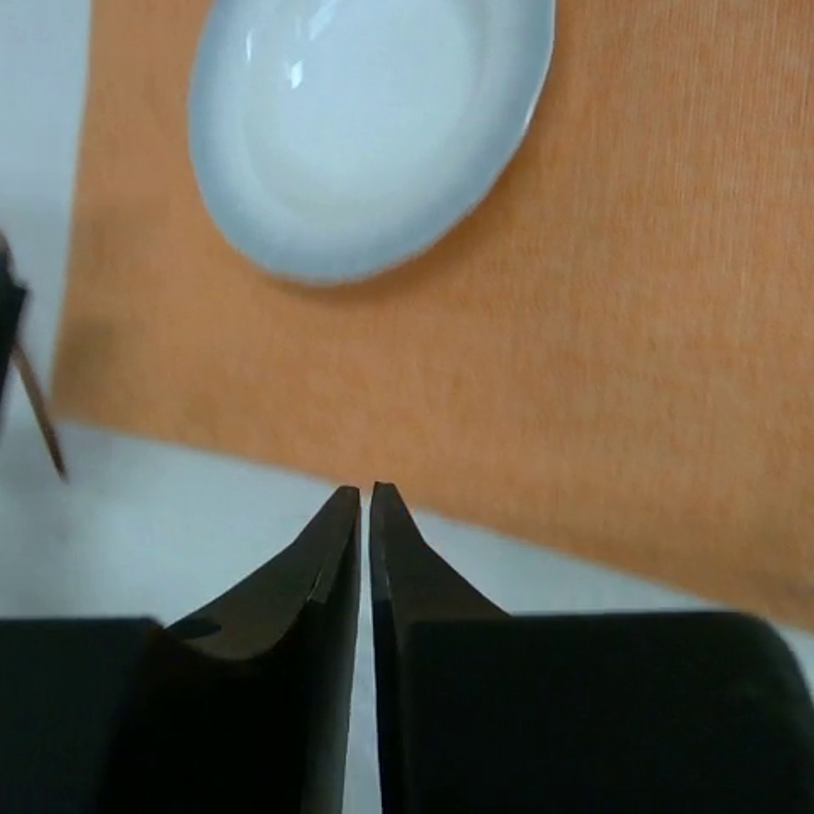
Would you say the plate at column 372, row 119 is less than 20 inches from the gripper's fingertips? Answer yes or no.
Yes.
